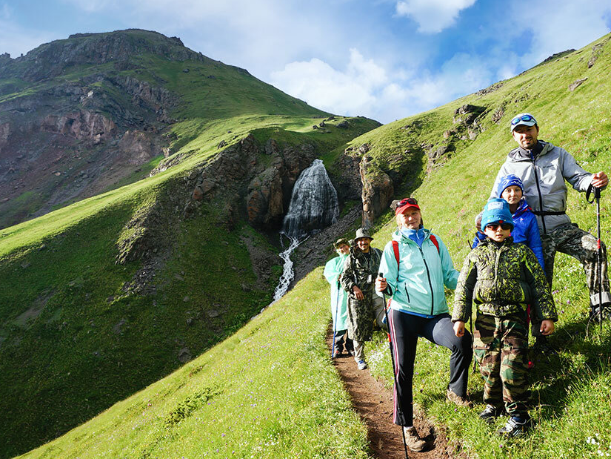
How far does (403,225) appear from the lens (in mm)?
6096

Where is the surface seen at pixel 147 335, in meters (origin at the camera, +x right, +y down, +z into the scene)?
(-21.22, 14.39, 42.96)

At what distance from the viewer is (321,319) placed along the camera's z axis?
49.8ft

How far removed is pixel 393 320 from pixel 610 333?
343 centimetres

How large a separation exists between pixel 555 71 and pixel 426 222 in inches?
2375

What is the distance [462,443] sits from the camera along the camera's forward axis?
4.76 m

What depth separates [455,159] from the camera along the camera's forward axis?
42.3m

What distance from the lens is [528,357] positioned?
4.46 meters

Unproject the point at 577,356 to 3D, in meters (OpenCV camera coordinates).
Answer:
(4.44, 2.07, 4.73)

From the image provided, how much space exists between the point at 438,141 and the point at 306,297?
54130mm

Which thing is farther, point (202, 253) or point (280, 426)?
point (202, 253)

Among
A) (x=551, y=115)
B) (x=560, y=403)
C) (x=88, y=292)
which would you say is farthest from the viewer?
(x=88, y=292)

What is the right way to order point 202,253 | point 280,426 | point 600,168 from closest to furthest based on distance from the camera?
point 280,426 < point 600,168 < point 202,253

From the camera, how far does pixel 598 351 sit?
4542 millimetres

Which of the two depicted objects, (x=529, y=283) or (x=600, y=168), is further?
(x=600, y=168)

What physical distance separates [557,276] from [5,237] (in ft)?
276

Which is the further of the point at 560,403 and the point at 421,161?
the point at 421,161

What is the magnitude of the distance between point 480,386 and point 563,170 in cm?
449

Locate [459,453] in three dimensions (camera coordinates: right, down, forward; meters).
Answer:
(2.46, 3.56, 4.71)

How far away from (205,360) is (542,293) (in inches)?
1063

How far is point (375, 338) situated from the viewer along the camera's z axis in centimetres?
1044

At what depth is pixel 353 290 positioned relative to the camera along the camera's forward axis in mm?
8348

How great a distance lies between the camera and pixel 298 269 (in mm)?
57643
